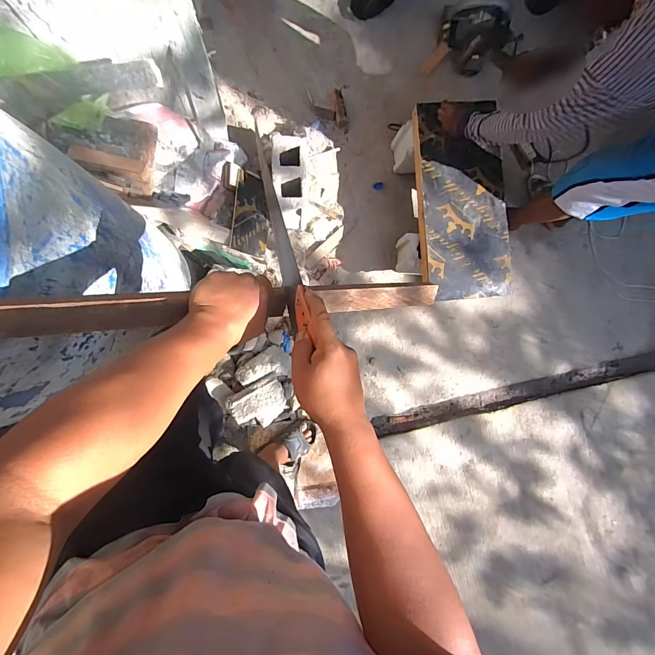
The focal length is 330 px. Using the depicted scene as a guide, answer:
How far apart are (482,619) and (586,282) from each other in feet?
4.952

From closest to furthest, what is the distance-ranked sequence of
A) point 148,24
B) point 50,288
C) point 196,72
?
point 50,288 → point 148,24 → point 196,72

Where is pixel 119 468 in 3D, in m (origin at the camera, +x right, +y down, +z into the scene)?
(-0.164, 0.111, 0.260)

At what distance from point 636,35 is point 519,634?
1995mm

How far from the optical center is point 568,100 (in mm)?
780

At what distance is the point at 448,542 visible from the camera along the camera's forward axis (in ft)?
4.481

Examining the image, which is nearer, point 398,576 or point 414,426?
point 398,576

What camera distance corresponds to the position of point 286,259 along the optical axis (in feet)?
4.312

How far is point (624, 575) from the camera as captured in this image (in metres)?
1.444

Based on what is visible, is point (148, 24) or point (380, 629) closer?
point (380, 629)

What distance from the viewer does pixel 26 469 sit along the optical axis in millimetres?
205

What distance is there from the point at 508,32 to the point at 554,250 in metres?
0.913

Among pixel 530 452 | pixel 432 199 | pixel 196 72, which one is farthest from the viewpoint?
pixel 530 452

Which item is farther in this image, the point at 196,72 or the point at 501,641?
the point at 501,641

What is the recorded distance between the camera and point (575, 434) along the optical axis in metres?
1.446

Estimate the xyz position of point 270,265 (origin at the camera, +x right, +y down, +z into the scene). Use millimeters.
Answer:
(-220, -237, 1267)

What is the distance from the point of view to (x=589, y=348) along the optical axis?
1.494 metres

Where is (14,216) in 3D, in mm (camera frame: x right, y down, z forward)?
(-370, -131, 388)

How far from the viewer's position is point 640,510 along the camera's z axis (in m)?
1.462

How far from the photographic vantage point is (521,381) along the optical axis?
1.443 meters

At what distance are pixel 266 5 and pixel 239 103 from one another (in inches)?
17.52

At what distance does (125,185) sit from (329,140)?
31.25 inches

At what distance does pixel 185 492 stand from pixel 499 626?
63.33 inches
